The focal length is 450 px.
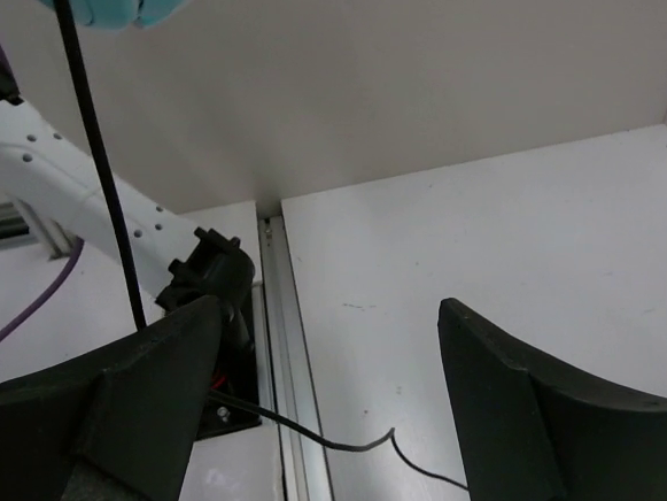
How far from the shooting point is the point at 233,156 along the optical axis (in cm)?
66.8

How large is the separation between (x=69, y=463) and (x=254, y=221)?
62.6 cm

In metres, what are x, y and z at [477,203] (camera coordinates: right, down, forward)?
(0.215, -0.070, 0.668)

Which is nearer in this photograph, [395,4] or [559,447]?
[559,447]

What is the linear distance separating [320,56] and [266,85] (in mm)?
81

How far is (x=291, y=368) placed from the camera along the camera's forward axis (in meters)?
0.496

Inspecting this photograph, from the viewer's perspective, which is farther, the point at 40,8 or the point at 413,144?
the point at 413,144

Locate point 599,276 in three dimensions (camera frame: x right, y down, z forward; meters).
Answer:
(0.322, 0.031, 0.533)

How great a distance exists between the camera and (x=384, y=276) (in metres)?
0.579

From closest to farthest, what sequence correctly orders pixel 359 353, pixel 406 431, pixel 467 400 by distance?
pixel 467 400
pixel 406 431
pixel 359 353

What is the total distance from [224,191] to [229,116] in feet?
0.410

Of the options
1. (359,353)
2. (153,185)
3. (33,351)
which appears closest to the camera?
(359,353)

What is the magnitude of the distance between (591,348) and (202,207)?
0.568m

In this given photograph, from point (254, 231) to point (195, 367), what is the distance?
0.553m

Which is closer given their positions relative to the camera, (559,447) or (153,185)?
(559,447)

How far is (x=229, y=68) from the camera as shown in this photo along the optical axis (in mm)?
581

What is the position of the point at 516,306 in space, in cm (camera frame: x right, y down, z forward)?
(21.1, 6.4, 51.6)

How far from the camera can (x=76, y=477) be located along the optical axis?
0.237 feet

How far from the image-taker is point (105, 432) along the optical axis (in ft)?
0.263

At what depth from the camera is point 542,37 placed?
0.635 metres

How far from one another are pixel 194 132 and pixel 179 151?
37 millimetres

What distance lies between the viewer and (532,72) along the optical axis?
66.9 centimetres

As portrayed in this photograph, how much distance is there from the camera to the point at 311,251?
2.078 ft
